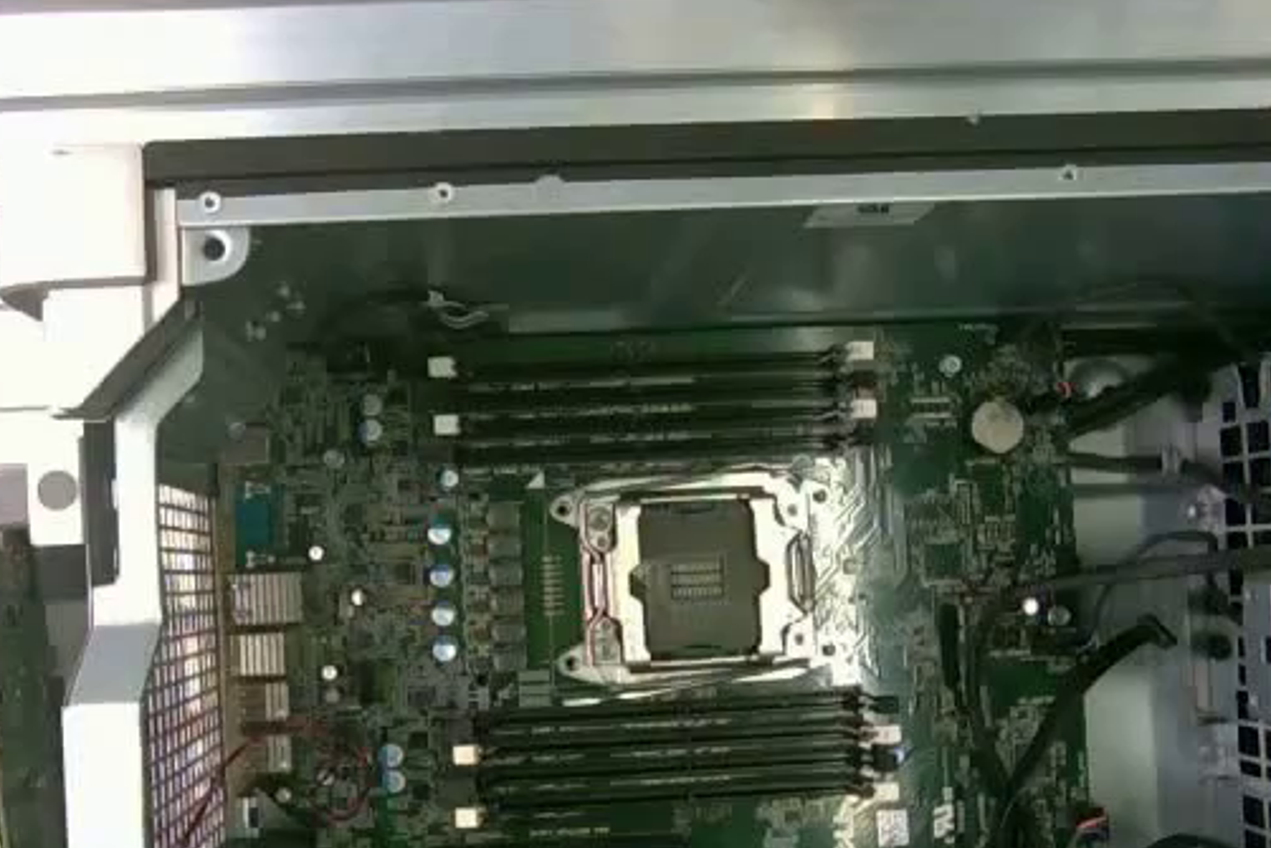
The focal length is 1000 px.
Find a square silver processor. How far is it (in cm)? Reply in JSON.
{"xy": [700, 575], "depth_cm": 36.1}
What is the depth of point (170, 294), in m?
0.213
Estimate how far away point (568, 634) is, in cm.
36.2
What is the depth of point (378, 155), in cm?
21.3
